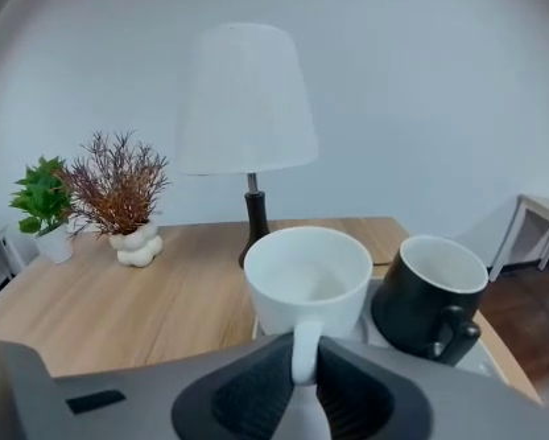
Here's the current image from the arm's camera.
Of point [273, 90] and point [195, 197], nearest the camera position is point [273, 90].
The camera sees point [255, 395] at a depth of 6.5 centimeters.
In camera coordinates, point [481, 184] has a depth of 78.6 centimeters.
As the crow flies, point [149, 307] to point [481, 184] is 150.9 centimeters.
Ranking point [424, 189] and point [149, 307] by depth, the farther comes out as point [424, 189].
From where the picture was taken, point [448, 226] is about 92.6 centimeters away.
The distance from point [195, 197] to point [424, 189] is 120.6 centimeters.
